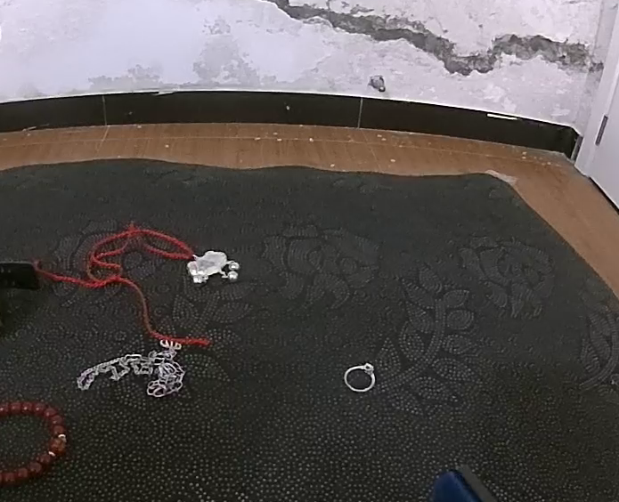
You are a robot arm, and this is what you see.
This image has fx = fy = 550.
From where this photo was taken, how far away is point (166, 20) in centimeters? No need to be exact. 147
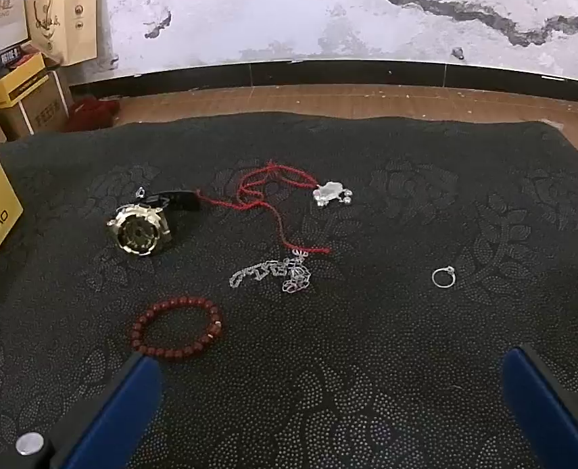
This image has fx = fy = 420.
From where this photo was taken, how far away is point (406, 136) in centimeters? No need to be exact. 48
